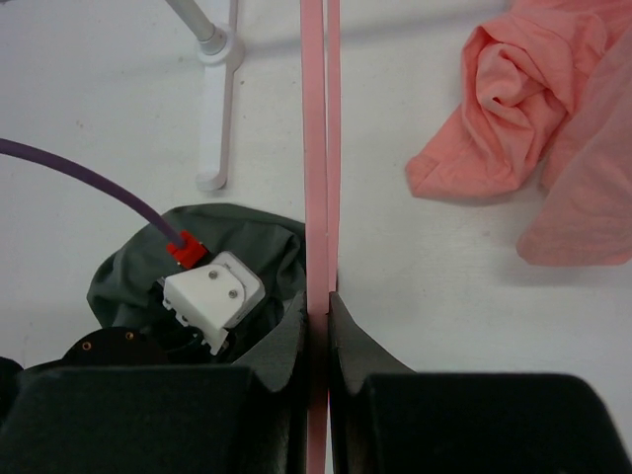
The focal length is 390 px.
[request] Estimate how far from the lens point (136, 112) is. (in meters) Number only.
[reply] 0.534
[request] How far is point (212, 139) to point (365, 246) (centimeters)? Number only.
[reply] 22.5
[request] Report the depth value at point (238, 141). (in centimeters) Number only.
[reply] 47.7
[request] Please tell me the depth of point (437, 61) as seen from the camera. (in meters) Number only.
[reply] 0.416
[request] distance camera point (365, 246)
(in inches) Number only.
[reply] 16.2
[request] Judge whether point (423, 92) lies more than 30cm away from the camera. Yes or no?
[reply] Yes.
